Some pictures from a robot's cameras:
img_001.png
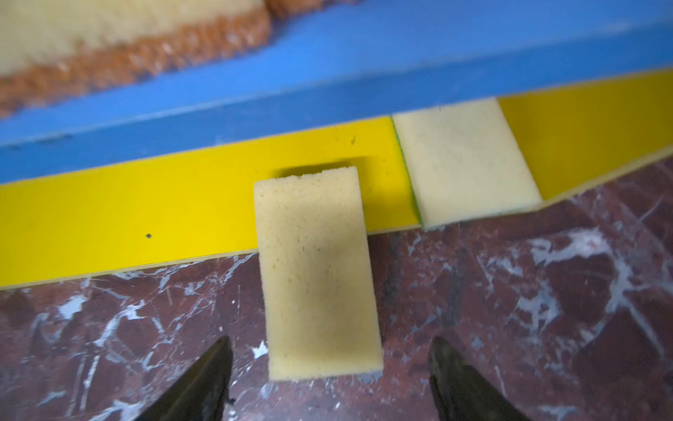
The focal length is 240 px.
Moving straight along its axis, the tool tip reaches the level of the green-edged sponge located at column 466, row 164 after 8.8cm.
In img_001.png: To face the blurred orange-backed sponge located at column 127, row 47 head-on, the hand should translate 3.2cm left and 9.3cm up.
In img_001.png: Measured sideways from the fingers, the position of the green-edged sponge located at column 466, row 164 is 9.3cm right.
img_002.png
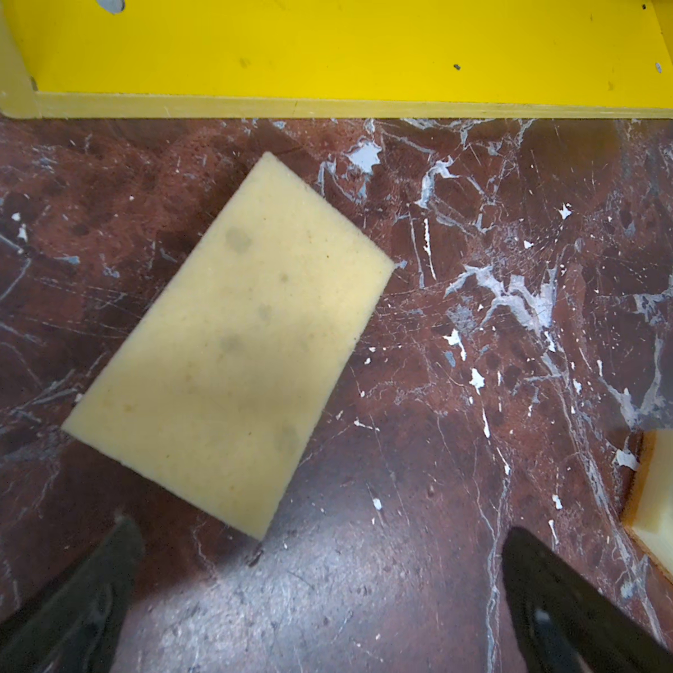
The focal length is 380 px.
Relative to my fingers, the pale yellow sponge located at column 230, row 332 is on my left.
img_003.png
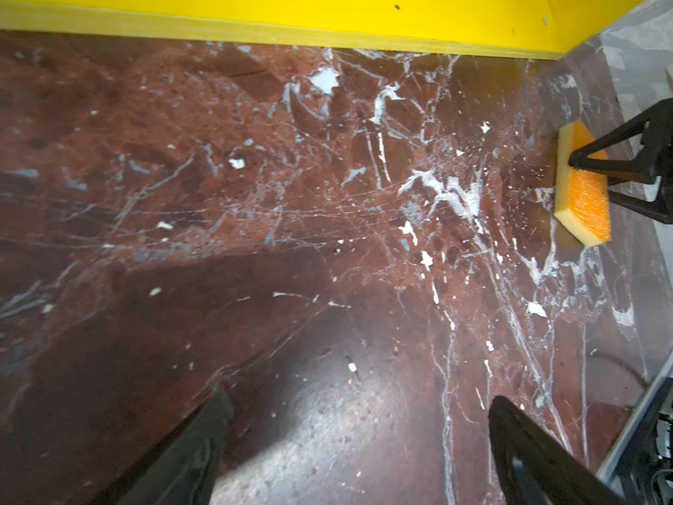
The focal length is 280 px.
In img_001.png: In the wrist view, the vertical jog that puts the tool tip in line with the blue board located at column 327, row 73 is 8.9cm up.
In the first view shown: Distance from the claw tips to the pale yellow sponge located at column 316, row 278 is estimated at 4.9cm.
